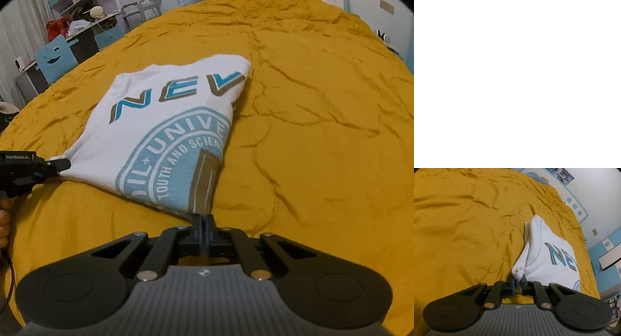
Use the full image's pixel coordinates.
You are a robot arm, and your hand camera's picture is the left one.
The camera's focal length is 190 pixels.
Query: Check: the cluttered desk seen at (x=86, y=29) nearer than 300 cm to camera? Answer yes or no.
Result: yes
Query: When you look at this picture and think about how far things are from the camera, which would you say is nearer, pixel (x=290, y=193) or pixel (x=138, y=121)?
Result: pixel (x=290, y=193)
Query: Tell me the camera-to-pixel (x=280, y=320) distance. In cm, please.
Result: 3.8 cm
